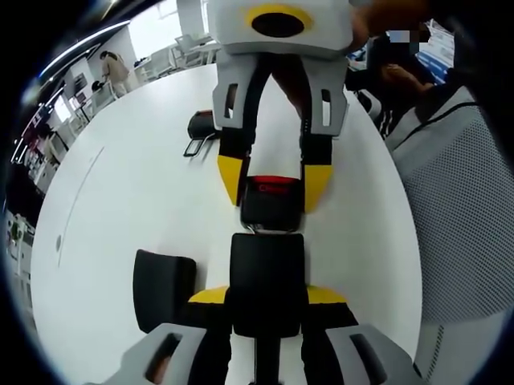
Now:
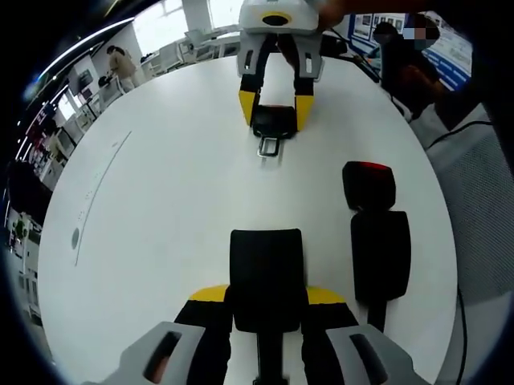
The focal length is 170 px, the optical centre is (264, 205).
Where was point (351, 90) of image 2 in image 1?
hidden
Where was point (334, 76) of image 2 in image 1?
hidden
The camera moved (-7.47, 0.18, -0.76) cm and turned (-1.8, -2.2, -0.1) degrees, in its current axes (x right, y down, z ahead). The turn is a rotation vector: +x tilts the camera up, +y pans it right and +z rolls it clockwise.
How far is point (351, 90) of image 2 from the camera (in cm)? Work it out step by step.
In image 1: hidden, so can't triangulate
Depth: about 27.2 cm
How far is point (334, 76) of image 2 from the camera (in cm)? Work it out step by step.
In image 1: hidden, so can't triangulate
Depth: about 30.5 cm
